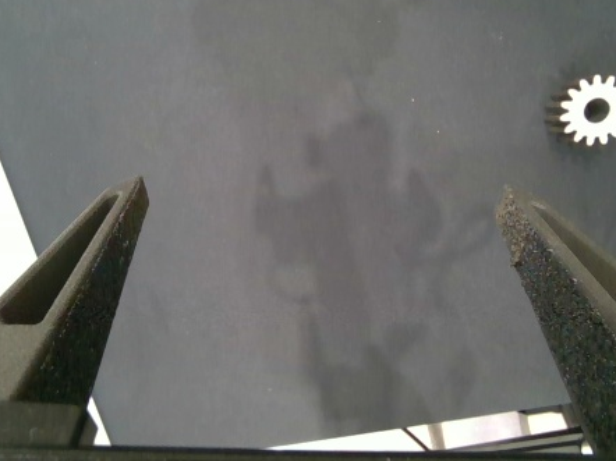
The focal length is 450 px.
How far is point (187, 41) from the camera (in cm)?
32.9
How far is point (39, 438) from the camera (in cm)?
5.9
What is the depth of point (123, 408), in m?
0.401
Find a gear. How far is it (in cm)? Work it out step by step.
Location: (593, 106)
Opposite edges: (575, 83), (609, 135)
Size in pixels = √((609 − 575)² + (135 − 83)²) = 62 px
Real size ≈ 4.0 cm
Distance from the camera = focal length × real size / size in pixels = 450 × 4.0 / 62 = 29.0 cm
